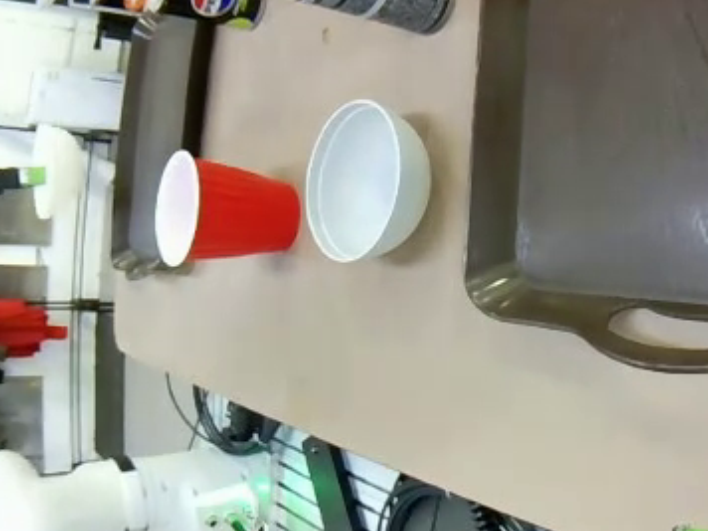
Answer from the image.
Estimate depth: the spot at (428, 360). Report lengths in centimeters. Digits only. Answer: 49.7
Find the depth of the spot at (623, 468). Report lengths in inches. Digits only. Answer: 14.1
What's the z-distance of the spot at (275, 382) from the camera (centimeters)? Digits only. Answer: 67.7
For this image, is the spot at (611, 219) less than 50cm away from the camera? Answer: Yes.
